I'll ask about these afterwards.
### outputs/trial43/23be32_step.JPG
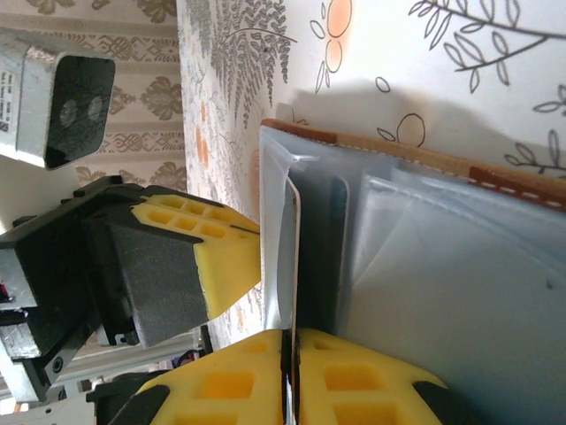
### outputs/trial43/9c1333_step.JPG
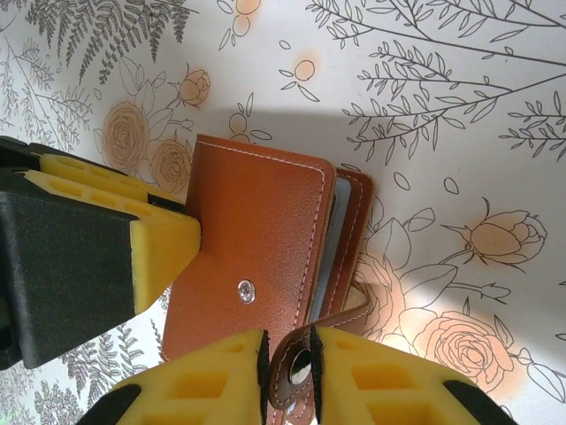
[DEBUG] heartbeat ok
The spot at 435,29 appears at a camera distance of 11.0cm.
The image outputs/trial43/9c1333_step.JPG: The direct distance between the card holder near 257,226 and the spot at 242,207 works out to 1.0cm.
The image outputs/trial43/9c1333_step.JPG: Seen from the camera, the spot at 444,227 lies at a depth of 11.2cm.
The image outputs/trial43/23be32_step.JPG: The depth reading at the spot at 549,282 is 4.9cm.
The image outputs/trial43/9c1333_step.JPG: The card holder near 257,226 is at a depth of 12.2cm.
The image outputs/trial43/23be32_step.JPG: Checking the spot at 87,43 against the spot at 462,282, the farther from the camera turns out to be the spot at 87,43.
